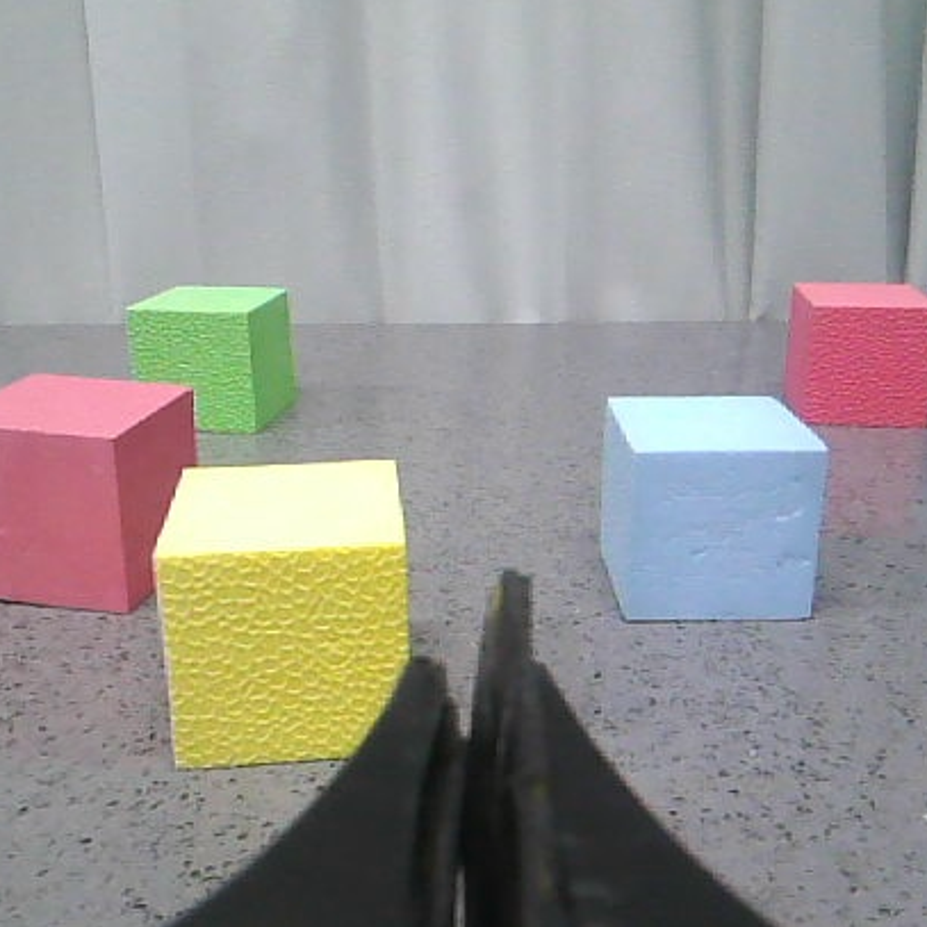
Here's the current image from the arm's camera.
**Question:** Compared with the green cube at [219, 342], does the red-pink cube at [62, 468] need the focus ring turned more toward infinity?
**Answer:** No

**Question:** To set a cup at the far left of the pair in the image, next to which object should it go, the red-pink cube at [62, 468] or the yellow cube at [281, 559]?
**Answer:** The red-pink cube

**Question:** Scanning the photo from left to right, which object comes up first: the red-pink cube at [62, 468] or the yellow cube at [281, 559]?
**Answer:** The red-pink cube

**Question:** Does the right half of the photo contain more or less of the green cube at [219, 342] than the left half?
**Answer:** Less

